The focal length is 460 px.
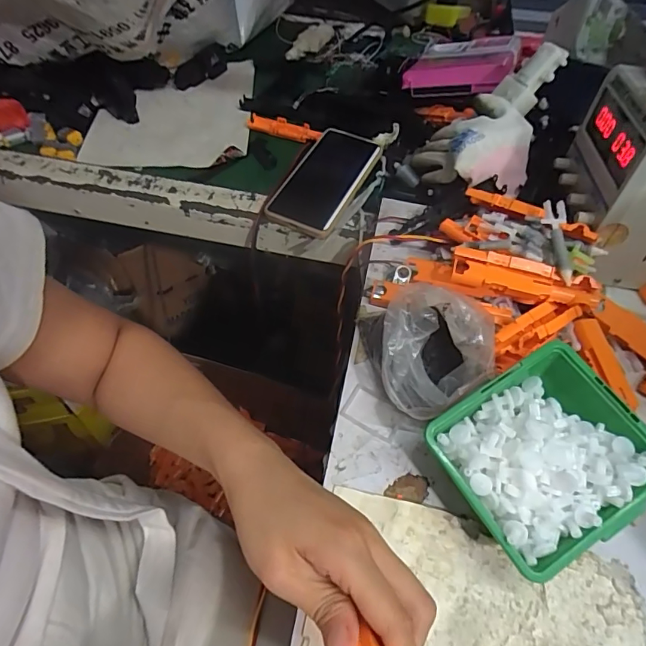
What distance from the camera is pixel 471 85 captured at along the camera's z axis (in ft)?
1.856

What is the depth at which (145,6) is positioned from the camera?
1.684ft

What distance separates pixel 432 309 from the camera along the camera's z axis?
13.76 inches

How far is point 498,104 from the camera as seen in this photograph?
0.476 m

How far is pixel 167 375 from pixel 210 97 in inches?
19.04

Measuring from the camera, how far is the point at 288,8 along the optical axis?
80.9 centimetres

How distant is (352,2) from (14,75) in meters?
0.535

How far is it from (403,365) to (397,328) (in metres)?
0.028

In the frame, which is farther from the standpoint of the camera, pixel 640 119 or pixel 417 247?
pixel 417 247

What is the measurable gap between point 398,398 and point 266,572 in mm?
153

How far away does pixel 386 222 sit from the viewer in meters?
0.479

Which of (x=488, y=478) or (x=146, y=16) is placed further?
(x=146, y=16)

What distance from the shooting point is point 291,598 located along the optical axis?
229 mm

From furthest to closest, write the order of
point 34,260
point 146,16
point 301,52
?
point 301,52 → point 146,16 → point 34,260

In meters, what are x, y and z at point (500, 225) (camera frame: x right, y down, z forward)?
(0.158, -0.087, 0.413)

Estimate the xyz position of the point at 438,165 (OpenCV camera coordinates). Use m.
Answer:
(0.127, -0.173, 0.511)

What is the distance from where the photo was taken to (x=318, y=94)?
24.55 inches

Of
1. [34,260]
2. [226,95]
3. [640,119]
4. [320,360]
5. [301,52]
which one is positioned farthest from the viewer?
[320,360]

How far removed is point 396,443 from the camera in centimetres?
35.2

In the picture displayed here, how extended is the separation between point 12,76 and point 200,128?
24.5 cm

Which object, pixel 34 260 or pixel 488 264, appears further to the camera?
pixel 488 264

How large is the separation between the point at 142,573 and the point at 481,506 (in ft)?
0.870

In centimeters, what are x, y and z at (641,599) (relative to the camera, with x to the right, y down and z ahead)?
(20.5, 17.8, 29.9)
